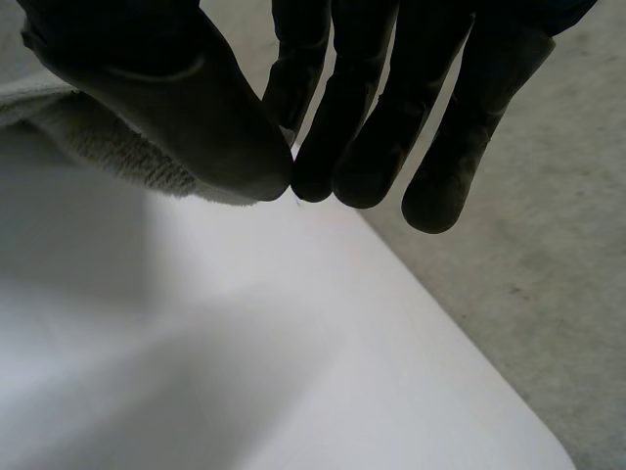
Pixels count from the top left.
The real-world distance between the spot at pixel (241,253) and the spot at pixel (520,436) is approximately 43.2 cm.
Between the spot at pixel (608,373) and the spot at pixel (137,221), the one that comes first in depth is the spot at pixel (137,221).
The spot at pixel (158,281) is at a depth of 28.0 cm.
